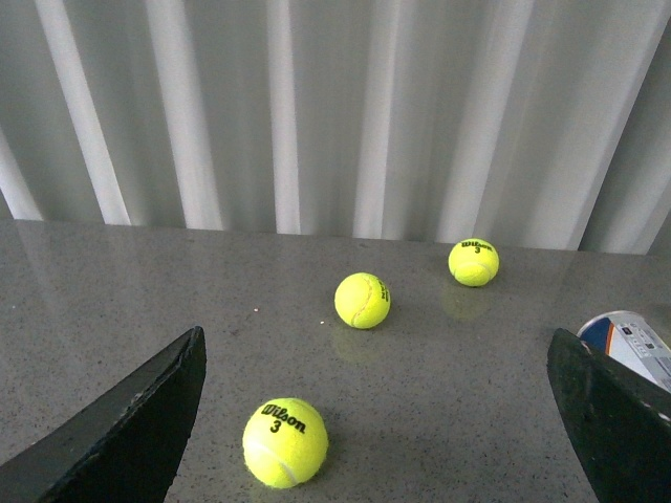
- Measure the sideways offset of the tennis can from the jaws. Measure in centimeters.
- Right: 26.5 centimeters
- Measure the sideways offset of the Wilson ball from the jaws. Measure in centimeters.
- Left: 4.7 centimeters
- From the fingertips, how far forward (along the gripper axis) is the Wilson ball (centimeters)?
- 12.5 centimeters
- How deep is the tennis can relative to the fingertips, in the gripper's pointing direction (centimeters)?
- 21.7 centimeters
